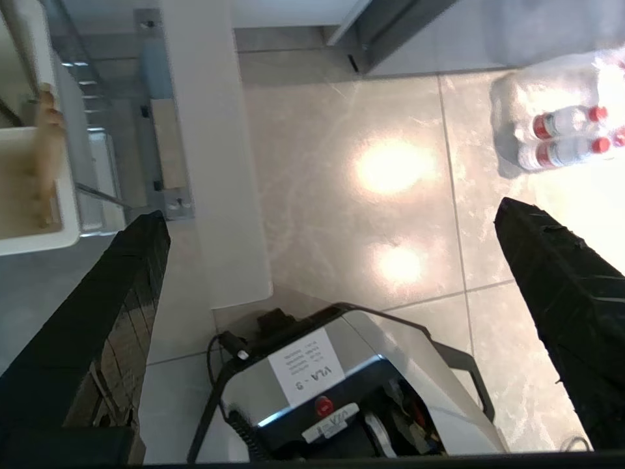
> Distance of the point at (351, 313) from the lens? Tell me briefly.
The point at (351, 313) sits 27.2 inches from the camera.
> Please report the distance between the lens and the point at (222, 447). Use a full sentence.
From the viewpoint of this photo, the point at (222, 447) is 25.1 inches away.
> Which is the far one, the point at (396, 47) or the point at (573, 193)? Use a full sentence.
In this photo, of the point at (396, 47) and the point at (573, 193), the more distant one is the point at (573, 193).
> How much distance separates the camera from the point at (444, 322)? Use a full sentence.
The camera sees the point at (444, 322) at a depth of 40.3 inches.
